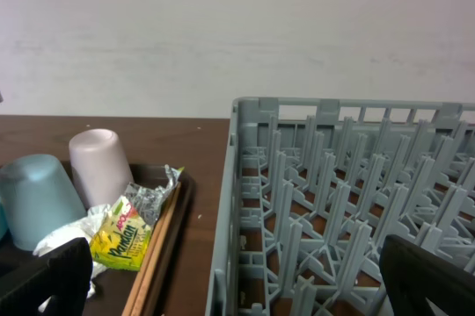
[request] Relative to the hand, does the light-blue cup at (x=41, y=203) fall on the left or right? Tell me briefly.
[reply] The light-blue cup at (x=41, y=203) is positioned to the gripper's left.
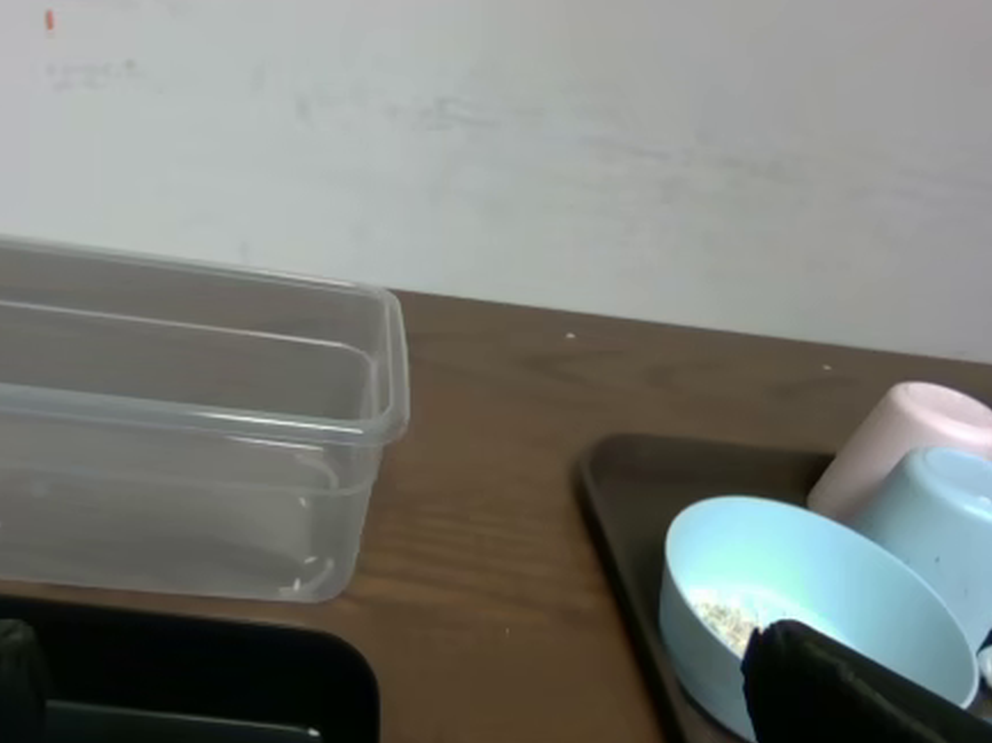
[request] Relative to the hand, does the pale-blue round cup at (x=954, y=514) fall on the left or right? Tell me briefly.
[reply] The pale-blue round cup at (x=954, y=514) is positioned to the gripper's right.
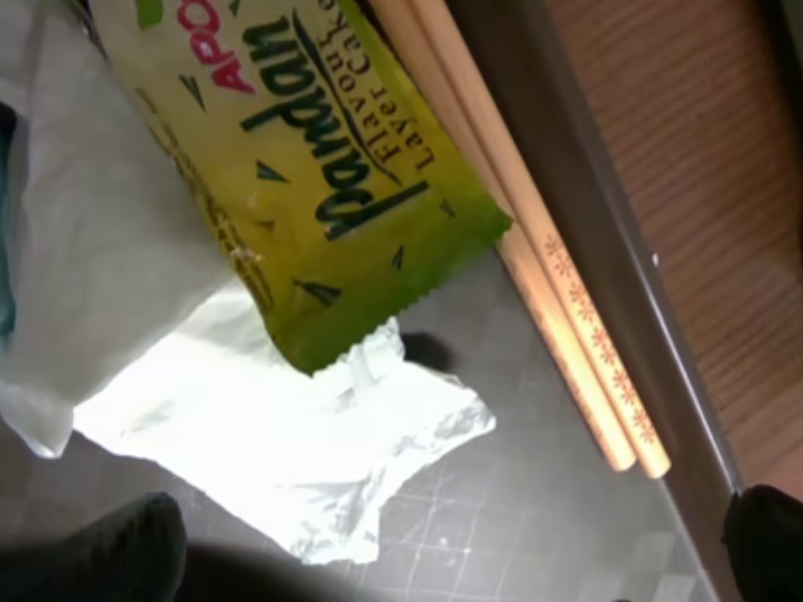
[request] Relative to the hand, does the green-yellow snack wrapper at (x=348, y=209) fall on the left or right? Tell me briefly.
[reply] The green-yellow snack wrapper at (x=348, y=209) is positioned to the gripper's left.
